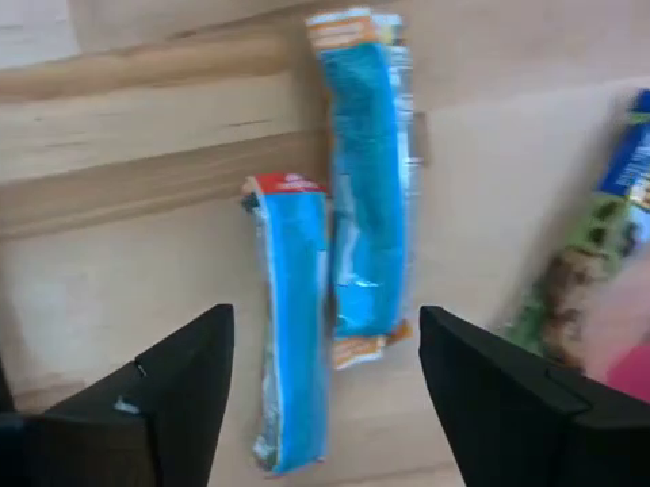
**Question:** From this vantage point, how far off is the point at column 520, row 375? Answer in a sentence.
**Answer:** Along the camera's viewing axis, the point at column 520, row 375 is 2.8 inches out.

**Question:** Pick the nearer of the point at column 489, row 279 and the point at column 73, row 160. Answer in a sentence.
**Answer:** Between the point at column 73, row 160 and the point at column 489, row 279, the nearer to the camera turns out to be the point at column 73, row 160.

**Question:** How far into the scene is the point at column 341, row 352, counting from the camera? Answer in a sentence.
**Answer:** The camera's distance to the point at column 341, row 352 comes out to 7.0 inches.

**Question:** I'd like the distance from the camera to the point at column 64, row 196. Answer in a sentence.
**Answer:** The range from the camera to the point at column 64, row 196 is 6.9 inches.

